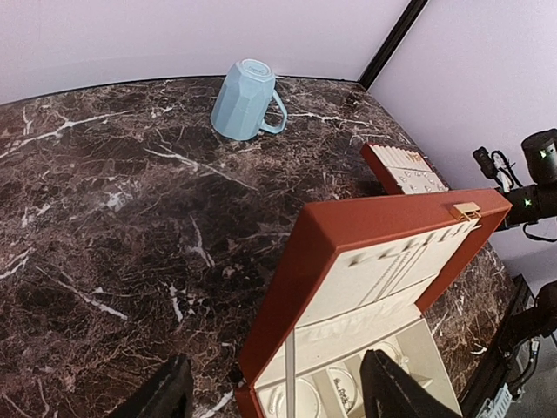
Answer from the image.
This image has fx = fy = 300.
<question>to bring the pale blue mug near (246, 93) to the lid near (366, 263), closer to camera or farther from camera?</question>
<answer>closer</answer>
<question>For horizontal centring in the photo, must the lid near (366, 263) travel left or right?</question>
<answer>left</answer>
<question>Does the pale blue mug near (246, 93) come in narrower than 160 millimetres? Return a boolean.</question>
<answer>True</answer>
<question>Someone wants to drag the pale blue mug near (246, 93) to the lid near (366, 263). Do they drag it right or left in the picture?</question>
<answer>right</answer>
